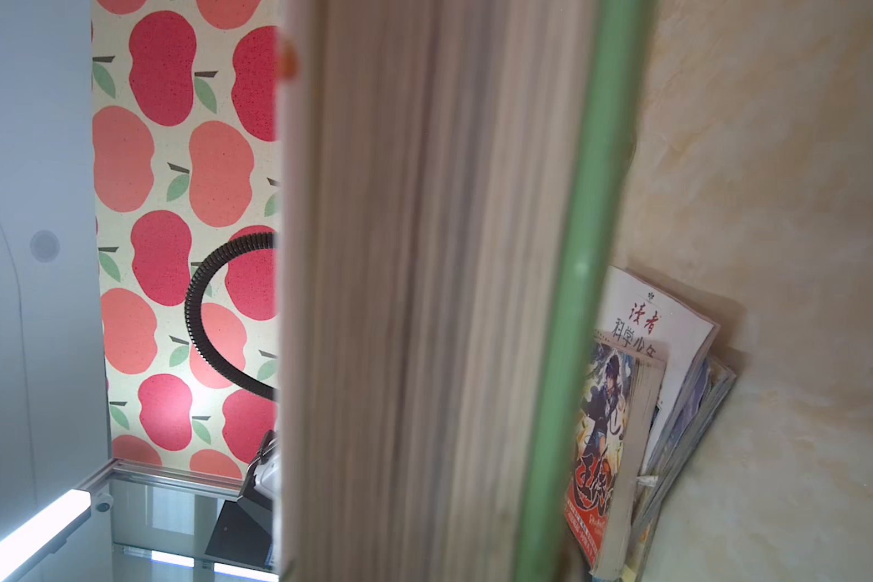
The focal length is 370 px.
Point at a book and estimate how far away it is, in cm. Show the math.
Pixel: (621, 386)
Endpoints: (586, 558), (630, 349)
Size in the image = √((630 - 586)² + (558 - 349)²) = 214 px
Real size ≈ 20.9 cm
Depth = focal length × real size / size in the image = 370 × 20.9 / 214 = 36.1 cm
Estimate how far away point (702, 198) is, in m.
0.351
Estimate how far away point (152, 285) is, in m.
0.818
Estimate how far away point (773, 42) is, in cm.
29.8
